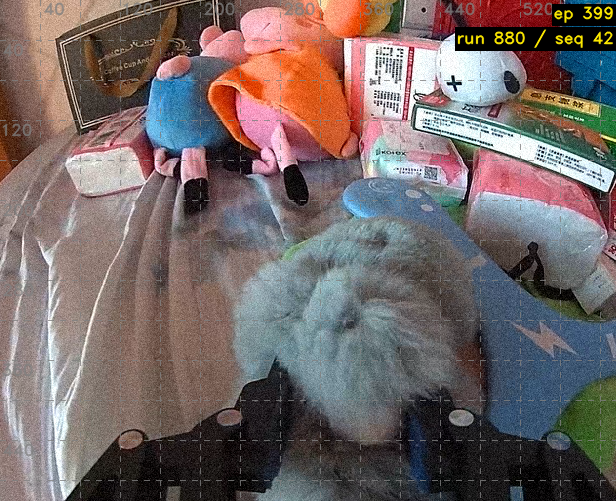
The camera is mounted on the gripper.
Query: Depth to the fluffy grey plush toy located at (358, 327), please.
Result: 3.6 inches.
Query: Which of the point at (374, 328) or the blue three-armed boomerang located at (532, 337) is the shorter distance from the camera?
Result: Looks like the point at (374, 328).
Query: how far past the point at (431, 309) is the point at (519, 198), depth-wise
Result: 1.9 inches.
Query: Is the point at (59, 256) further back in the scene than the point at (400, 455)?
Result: yes
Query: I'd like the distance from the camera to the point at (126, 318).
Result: About 6.8 inches.
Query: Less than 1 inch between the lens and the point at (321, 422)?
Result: no
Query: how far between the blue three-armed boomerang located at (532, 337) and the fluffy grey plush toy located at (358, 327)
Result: Close to 3.6 inches.
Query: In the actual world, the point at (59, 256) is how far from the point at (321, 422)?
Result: 9.0 inches
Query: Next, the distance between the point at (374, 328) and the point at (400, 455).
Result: Around 1.5 inches.
